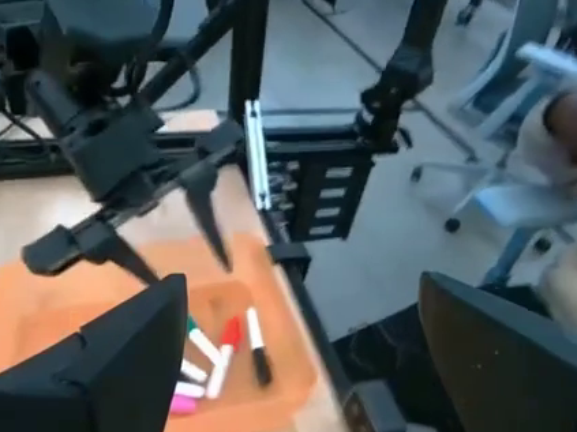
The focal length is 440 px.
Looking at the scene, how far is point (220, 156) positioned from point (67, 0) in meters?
0.14

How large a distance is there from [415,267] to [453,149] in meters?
1.03

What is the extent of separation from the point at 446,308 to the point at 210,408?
1.101ft

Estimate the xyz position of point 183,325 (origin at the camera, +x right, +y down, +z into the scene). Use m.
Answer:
(-0.025, 0.025, 0.102)

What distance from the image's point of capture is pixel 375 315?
1.51 metres

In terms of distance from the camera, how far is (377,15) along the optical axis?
4.32 meters

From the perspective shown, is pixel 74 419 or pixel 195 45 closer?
pixel 74 419

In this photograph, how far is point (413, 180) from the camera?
218.5 cm

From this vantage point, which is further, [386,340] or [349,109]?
[349,109]

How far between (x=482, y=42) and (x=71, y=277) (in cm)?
440.5

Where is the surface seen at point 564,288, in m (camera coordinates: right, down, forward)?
(0.423, 0.111, 0.706)

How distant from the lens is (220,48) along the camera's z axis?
0.60 metres

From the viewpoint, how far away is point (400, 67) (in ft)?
2.18

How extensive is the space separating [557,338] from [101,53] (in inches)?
10.37

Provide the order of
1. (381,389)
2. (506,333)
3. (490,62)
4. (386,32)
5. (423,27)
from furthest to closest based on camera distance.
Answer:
1. (386,32)
2. (490,62)
3. (423,27)
4. (381,389)
5. (506,333)

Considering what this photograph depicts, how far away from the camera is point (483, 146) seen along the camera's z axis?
98.83 inches

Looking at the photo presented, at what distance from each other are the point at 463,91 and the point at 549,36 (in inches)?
13.77

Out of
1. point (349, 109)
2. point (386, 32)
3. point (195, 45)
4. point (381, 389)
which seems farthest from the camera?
point (386, 32)

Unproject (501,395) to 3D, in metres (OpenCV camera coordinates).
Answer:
(0.037, 0.031, 0.079)

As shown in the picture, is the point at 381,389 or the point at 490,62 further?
the point at 490,62

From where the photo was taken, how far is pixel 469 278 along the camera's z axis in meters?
1.72

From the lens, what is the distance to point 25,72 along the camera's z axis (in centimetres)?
31.9

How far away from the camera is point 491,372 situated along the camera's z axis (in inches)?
3.19
